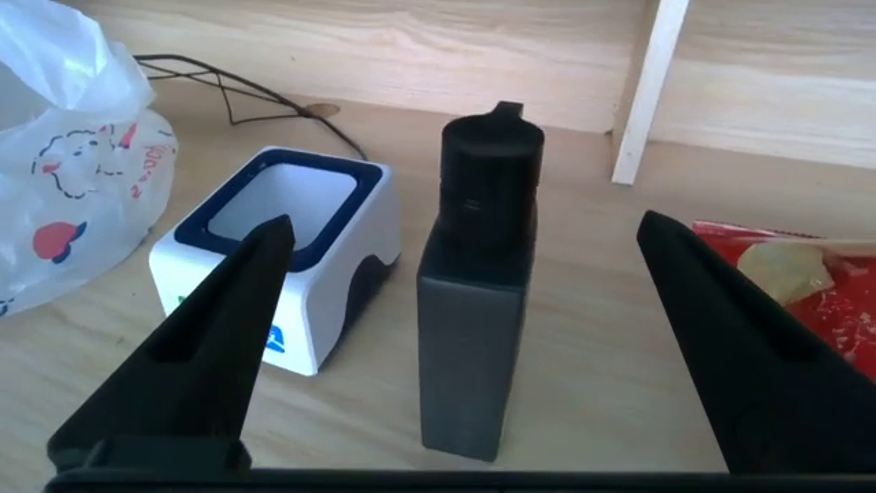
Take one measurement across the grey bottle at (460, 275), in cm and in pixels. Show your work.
Real size ≈ 3.2 cm
Endpoints: (420, 269), (526, 285)
Size in pixels = √((526 - 420)² + (285 - 269)²) = 107 px
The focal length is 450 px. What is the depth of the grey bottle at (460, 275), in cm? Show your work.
Depth = focal length · real size / size in pixels = 450 · 3.2 / 107 = 13.5 cm
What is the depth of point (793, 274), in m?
0.20
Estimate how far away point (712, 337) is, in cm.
8.8
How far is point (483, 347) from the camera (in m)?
0.14
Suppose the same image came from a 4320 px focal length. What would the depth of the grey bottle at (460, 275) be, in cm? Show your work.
Depth = focal length · real size / size in pixels = 4320 · 3.2 / 107 = 129.2 cm
